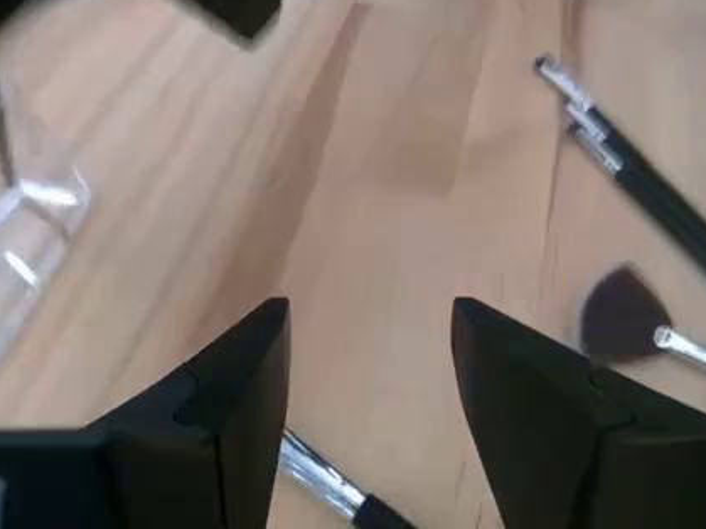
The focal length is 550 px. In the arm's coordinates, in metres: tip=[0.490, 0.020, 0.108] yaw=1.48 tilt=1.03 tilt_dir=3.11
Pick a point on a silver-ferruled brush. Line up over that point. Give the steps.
Silver-ferruled brush: pixel (329, 480)
Spot straight below the gripper: (382, 478)
Error right in the picture ≈ -0.019 m
Error up in the picture ≈ -0.002 m
Picture right, in the arm's axes = (cos(yaw), sin(yaw)) = (cos(1.48), sin(1.48)) = (0.091, 0.996)
Picture up, in the arm's axes = (-sin(yaw), cos(yaw)) = (-0.996, 0.091)
Move = error right · picture right + error up · picture up = -0.019 · (0.091, 0.996) + (-0.002) · (-0.996, 0.091) = (0.000, -0.019) m
New position = tip + move = (0.490, 0.020) + (0.000, -0.019) = (0.490, 0.001) m
Distance to move = √(0.000² + (-0.019)²) = 0.019 m
Already lined up (within 0.02 m)? 0.019 < 0.02, so yes
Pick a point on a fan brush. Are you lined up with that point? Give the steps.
Fan brush: pixel (619, 315)
Spot straight below the gripper: (382, 478)
Error right in the picture ≈ 0.100 m
Error up in the picture ≈ 0.058 m
Picture right, in the arm's axes = (cos(yaw), sin(yaw)) = (cos(1.48), sin(1.48)) = (0.091, 0.996)
Picture up, in the arm's axes = (-sin(yaw), cos(yaw)) = (-0.996, 0.091)
Move = error right · picture right + error up · picture up = 0.100 · (0.091, 0.996) + 0.058 · (-0.996, 0.091) = (-0.049, 0.105) m
New position = tip + move = (0.490, 0.020) + (-0.049, 0.105) = (0.441, 0.125) m
Distance to move = √((-0.049)² + 0.105²) = 0.116 m
Lined up (within 0.02 m)? 0.116 ≥ 0.02, so no
